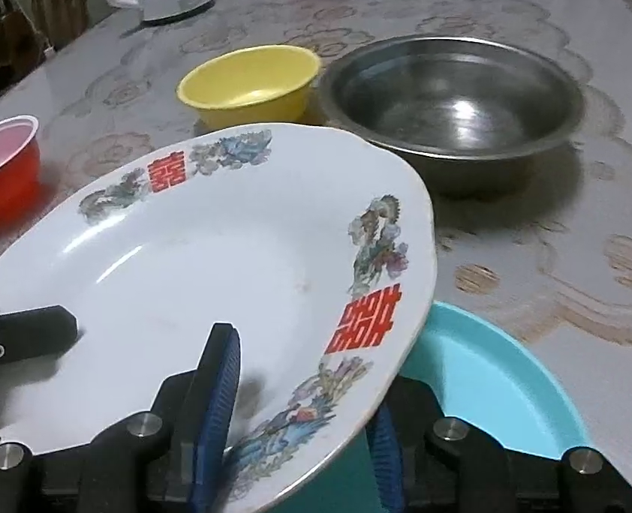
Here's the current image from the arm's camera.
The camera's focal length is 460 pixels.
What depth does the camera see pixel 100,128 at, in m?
0.410 metres.
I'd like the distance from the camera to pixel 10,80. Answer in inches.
82.7 inches.
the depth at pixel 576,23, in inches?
18.3 inches.
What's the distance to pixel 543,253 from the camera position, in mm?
235 millimetres.
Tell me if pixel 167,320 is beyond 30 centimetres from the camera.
No.
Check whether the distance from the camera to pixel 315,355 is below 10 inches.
Yes.
